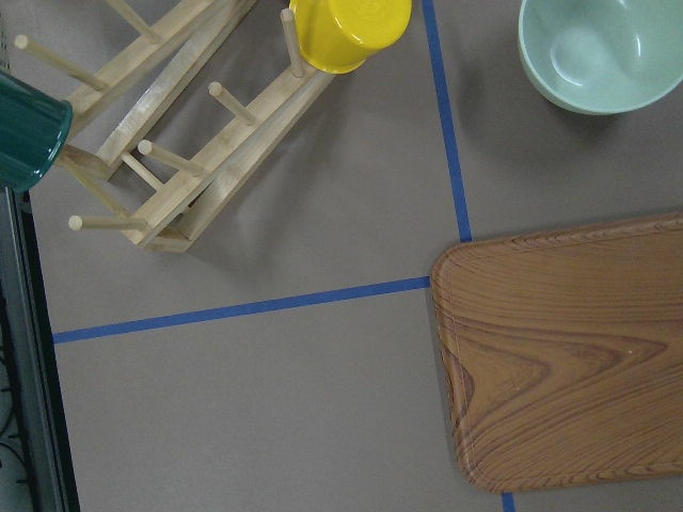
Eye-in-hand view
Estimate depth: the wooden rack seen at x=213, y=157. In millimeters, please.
374 mm
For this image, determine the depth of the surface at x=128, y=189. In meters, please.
0.464 m
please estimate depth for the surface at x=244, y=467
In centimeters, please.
45.0 cm
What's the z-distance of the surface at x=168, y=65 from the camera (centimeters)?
45.3 cm
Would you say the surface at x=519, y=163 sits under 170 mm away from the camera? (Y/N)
N
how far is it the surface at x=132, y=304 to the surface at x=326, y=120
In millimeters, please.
246 mm
